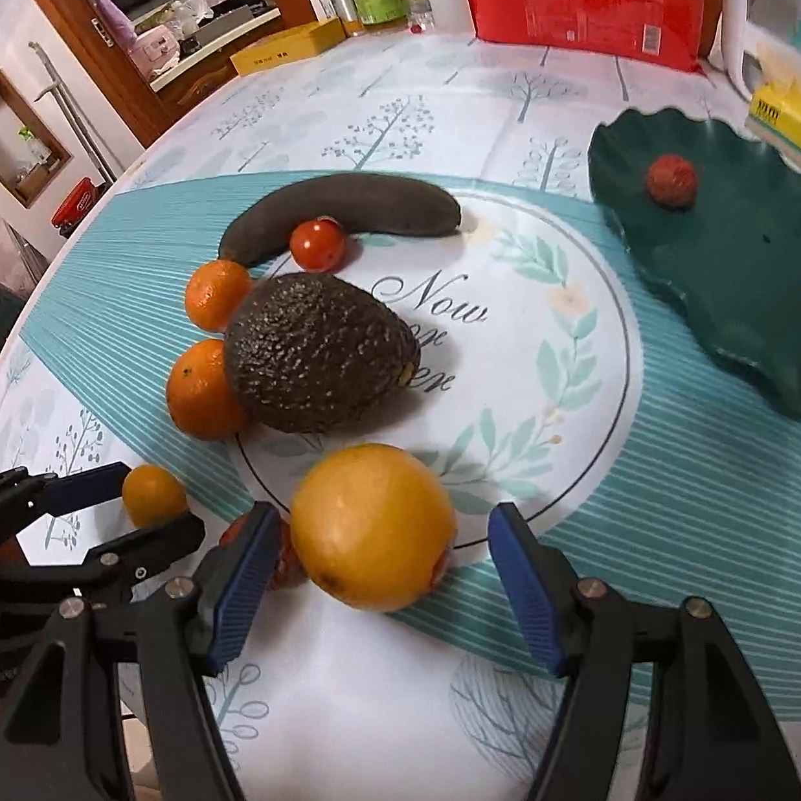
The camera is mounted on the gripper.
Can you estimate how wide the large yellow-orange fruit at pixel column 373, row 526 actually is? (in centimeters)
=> 4.9 cm
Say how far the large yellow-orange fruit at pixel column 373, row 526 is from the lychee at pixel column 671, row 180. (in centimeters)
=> 22.1 cm
